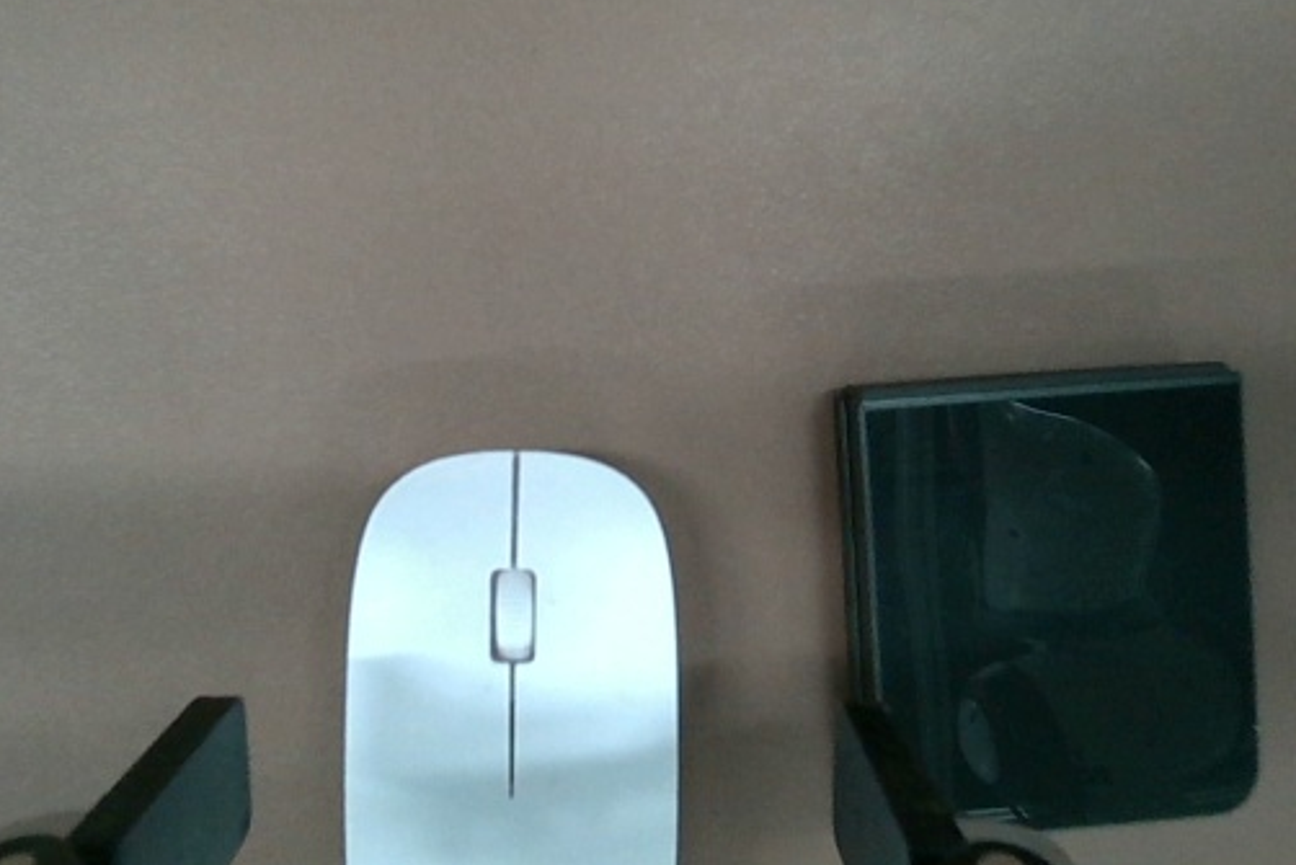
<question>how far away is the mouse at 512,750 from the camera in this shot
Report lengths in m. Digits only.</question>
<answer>0.166</answer>
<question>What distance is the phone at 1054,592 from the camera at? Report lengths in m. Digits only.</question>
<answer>0.180</answer>
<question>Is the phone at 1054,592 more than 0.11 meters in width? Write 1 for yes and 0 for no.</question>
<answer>0</answer>
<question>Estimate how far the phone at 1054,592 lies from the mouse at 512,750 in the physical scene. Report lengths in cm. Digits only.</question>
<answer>10.0</answer>
